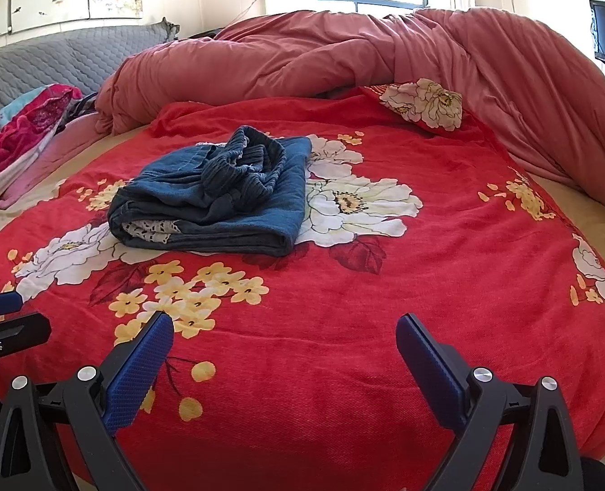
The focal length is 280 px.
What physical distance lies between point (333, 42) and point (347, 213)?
557 mm

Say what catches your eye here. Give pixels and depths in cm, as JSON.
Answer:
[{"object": "bunched pink duvet", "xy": [355, 50], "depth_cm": 46.5}]

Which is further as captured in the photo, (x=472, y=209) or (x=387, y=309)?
(x=472, y=209)

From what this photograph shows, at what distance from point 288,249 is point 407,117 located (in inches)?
15.59

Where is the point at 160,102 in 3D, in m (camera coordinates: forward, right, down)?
(0.636, -0.395, -0.407)

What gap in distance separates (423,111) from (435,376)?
0.466m

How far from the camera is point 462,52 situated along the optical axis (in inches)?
16.31

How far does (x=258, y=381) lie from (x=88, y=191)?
41.6 cm

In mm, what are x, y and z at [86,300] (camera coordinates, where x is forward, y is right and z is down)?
(156, -159, 42)

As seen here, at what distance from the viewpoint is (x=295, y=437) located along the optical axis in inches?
3.83

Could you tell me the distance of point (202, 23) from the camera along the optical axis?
6.679ft

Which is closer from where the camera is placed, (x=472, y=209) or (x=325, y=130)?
(x=472, y=209)

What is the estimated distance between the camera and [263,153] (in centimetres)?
28.1

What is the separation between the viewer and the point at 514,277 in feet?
0.538

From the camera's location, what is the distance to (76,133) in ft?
2.189

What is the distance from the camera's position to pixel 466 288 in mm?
163

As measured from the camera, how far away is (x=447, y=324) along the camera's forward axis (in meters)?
0.139
